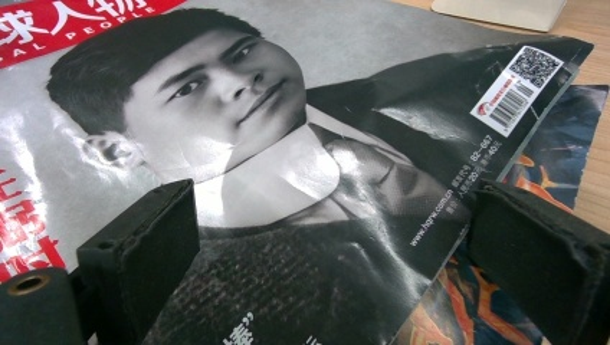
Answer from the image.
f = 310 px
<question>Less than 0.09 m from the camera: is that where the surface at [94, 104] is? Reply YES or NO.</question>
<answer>NO</answer>
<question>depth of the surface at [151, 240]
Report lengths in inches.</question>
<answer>about 2.6 in</answer>
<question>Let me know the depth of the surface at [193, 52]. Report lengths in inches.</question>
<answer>about 6.6 in</answer>
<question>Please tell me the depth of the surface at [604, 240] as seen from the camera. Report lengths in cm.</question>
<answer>about 5.9 cm</answer>
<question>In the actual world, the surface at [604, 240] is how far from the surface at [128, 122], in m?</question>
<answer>about 0.164 m</answer>
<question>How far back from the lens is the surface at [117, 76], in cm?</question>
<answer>about 16.3 cm</answer>
